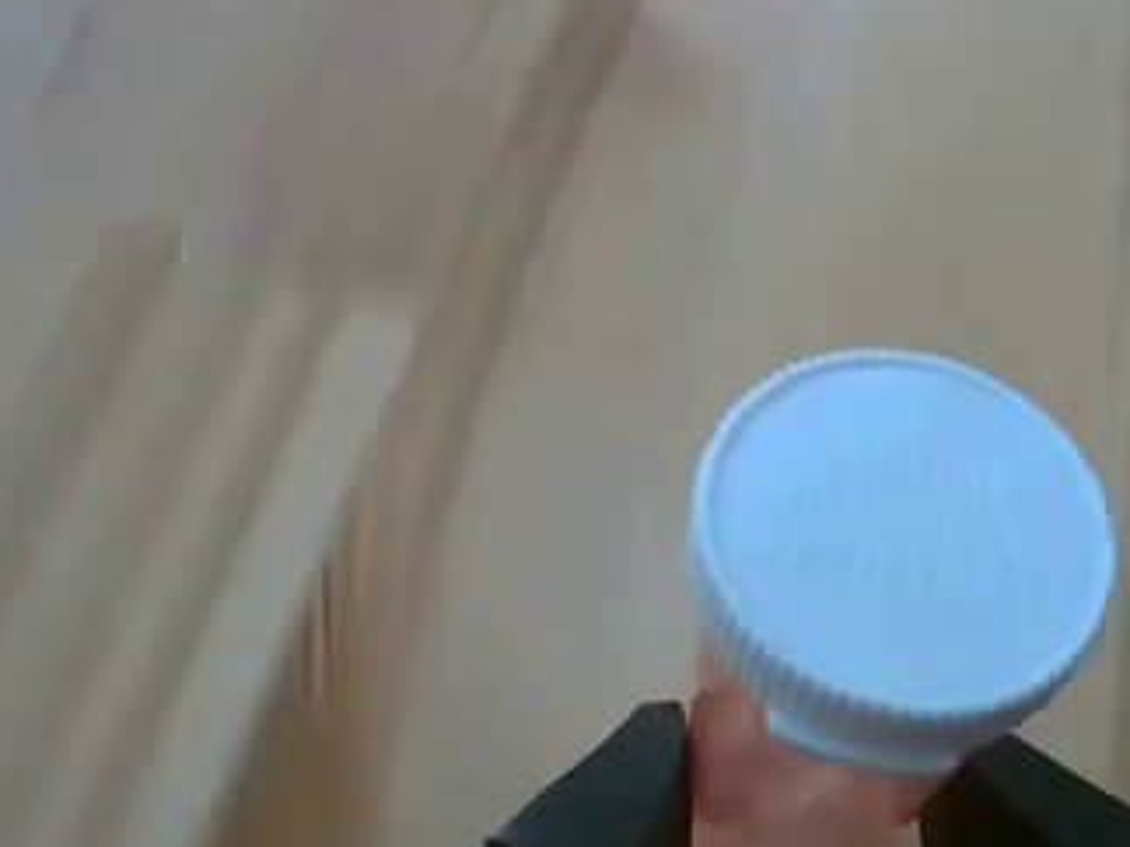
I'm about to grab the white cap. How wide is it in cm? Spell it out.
three centimetres

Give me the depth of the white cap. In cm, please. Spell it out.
seven centimetres

